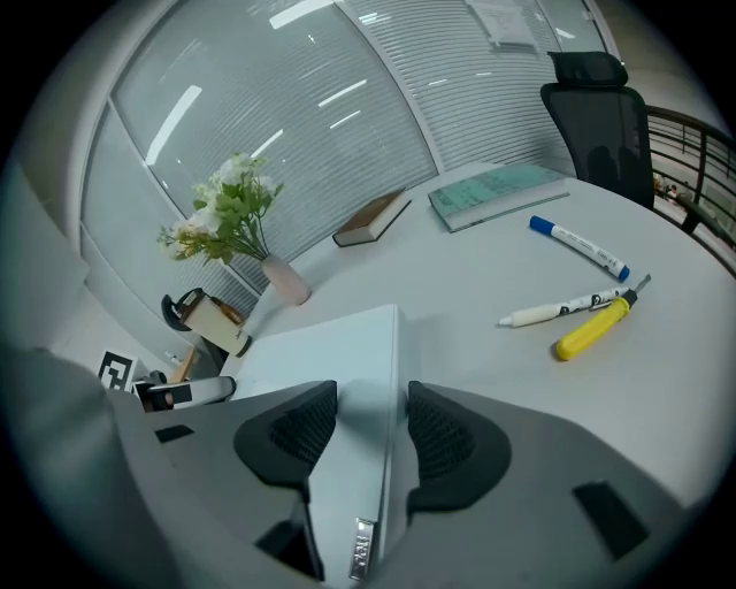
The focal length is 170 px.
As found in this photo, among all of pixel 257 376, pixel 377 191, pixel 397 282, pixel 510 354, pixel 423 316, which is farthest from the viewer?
pixel 377 191

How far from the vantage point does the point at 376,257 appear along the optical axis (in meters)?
0.361

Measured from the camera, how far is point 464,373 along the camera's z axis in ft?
0.441

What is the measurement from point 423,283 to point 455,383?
5.53 inches

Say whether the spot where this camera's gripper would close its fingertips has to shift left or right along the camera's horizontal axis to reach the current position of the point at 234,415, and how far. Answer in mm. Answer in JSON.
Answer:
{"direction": "left", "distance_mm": 47}

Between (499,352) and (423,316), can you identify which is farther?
(423,316)

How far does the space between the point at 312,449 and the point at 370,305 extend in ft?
0.676

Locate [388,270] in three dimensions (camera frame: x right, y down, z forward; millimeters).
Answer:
(28, -44, 305)

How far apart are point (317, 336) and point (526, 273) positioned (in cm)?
23.3

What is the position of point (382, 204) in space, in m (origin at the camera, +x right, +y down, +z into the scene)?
(0.030, -0.269, 0.475)

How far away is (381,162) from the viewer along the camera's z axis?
0.595m

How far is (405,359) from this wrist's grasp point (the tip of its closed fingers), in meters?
0.033

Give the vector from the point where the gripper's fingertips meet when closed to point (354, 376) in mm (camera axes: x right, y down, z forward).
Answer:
(-5, 2, 4)

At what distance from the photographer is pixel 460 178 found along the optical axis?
0.477 m

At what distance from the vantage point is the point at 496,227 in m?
0.238

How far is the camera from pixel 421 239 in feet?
1.062

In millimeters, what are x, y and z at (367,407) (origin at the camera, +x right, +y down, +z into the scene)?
(-3, 69, 97)

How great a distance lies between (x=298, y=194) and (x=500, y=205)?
714 mm

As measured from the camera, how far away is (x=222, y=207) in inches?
7.81

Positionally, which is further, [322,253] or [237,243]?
[322,253]

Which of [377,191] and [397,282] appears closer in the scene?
[397,282]

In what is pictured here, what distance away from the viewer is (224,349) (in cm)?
36.2

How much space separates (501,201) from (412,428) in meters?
0.339

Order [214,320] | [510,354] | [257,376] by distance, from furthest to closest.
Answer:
[214,320] > [257,376] > [510,354]

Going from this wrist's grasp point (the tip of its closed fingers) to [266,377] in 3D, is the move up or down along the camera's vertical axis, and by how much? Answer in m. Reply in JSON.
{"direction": "down", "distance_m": 0.026}

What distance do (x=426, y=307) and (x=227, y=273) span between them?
41.78 inches

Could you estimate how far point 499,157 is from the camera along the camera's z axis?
568 mm
